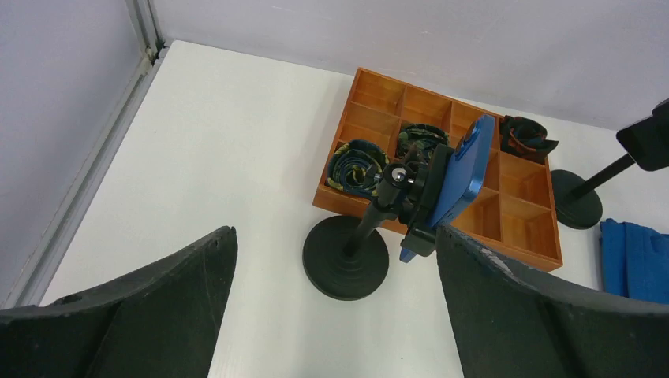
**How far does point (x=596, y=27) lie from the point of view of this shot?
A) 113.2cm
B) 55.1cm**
B) 55.1cm

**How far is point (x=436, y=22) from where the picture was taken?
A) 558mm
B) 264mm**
A) 558mm

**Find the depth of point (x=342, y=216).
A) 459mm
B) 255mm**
A) 459mm

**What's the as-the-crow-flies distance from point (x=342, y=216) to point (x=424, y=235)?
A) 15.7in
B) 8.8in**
B) 8.8in

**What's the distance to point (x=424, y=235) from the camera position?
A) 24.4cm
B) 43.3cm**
A) 24.4cm

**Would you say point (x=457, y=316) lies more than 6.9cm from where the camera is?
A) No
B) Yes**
B) Yes

